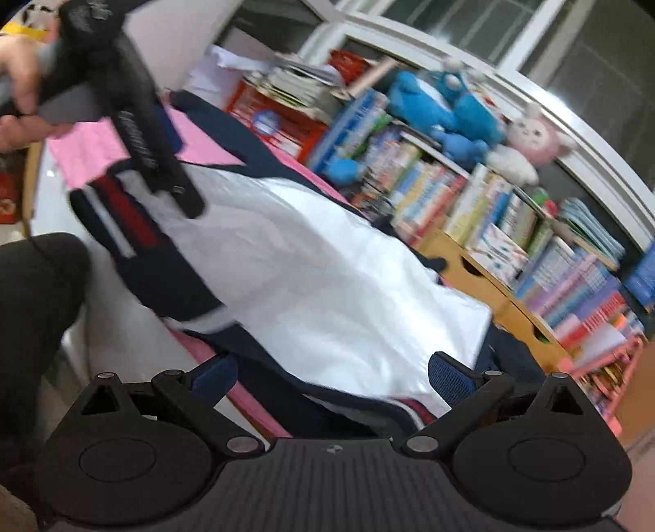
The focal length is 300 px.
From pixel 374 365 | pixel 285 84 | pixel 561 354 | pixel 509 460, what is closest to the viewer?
pixel 509 460

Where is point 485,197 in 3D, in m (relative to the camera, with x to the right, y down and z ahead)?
(0.373, -0.212, 0.670)

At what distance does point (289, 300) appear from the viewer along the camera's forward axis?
221 mm

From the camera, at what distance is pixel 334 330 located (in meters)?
0.219

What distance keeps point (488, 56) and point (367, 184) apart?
68.6 cm

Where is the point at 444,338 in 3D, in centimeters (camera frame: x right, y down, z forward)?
(11.9, 5.9, 31.2)

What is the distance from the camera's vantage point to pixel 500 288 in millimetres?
625

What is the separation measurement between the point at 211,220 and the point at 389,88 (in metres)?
0.688

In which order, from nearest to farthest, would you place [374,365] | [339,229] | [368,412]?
1. [368,412]
2. [374,365]
3. [339,229]

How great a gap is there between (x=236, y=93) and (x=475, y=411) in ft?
3.313

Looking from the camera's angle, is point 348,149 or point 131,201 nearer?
point 131,201

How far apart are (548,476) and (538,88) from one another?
973mm

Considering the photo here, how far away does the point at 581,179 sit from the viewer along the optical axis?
0.622 metres

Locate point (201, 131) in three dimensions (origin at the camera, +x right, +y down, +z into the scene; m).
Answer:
(-0.276, -0.317, 0.542)

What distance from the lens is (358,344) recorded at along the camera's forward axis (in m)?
0.221

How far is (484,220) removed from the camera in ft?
2.230

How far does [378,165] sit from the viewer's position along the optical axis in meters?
0.728

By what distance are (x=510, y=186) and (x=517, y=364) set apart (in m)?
0.451

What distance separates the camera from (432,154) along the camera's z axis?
0.665 meters

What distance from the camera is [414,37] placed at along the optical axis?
0.730 meters

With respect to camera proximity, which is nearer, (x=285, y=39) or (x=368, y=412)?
(x=368, y=412)

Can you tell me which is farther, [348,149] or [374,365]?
[348,149]

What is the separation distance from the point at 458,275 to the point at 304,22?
0.960m
